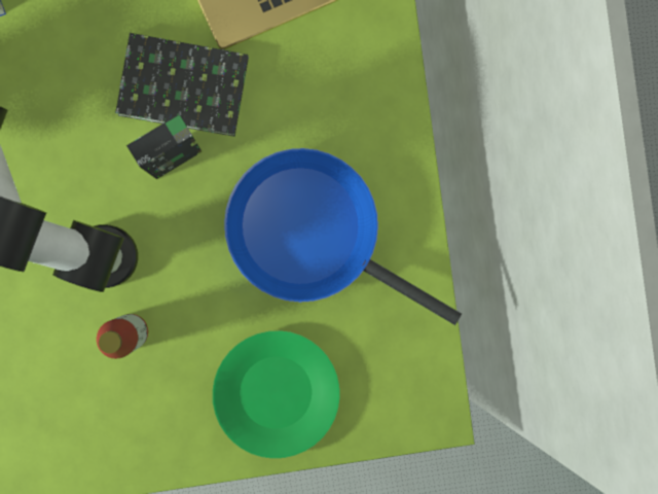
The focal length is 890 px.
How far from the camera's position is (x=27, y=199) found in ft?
4.605

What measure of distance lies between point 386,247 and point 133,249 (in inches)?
15.82

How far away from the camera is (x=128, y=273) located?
4.524 ft

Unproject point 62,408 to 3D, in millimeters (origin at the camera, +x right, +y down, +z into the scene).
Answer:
(-421, 254, 1403)

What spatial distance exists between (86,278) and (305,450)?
443 mm

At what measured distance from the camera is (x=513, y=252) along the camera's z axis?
140.9 centimetres

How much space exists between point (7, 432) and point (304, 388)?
47.2 cm

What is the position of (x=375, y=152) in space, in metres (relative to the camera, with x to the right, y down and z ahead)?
(0.076, -0.153, 1.443)

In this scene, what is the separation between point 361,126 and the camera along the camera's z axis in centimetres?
144.2

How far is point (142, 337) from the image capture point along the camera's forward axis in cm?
134.6

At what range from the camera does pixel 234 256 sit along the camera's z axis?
4.536ft

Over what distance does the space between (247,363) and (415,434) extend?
0.297 metres

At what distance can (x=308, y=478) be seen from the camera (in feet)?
7.772

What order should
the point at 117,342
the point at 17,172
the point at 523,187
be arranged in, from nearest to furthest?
the point at 117,342 → the point at 523,187 → the point at 17,172

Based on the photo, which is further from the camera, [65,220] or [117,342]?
[65,220]

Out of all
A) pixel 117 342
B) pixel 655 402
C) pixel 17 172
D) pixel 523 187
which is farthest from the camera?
pixel 17 172

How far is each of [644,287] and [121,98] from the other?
2.771ft

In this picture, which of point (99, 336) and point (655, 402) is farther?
point (99, 336)

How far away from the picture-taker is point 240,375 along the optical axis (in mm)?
1416

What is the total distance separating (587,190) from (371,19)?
1.797ft

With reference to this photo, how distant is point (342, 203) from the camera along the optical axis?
4.704ft

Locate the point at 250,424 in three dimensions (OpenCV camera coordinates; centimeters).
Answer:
(-12.5, 28.3, 141.6)

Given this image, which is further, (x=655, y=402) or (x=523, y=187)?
(x=523, y=187)
